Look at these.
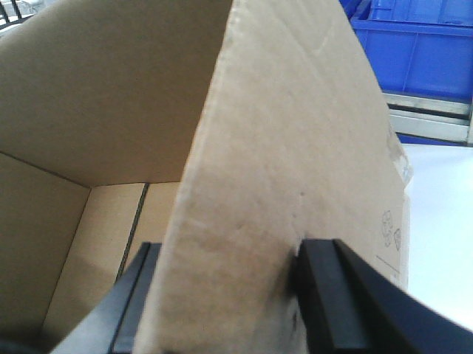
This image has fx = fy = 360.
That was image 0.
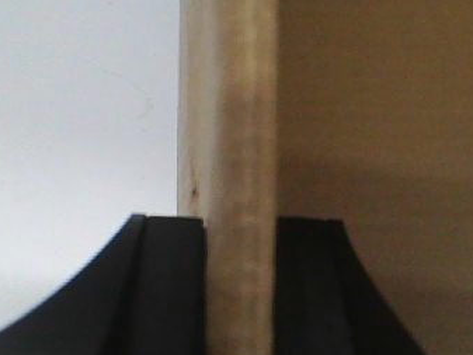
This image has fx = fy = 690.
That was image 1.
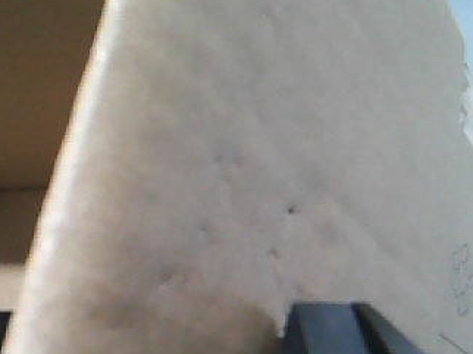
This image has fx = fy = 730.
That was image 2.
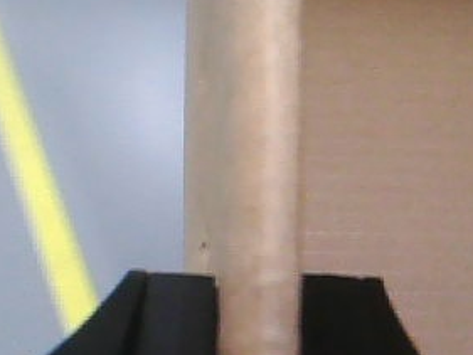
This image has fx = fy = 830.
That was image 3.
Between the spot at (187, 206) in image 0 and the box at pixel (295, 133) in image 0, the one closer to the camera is the spot at (187, 206) in image 0.
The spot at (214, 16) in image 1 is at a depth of 9.0 centimeters.
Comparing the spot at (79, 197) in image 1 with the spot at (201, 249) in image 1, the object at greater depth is the spot at (79, 197) in image 1.
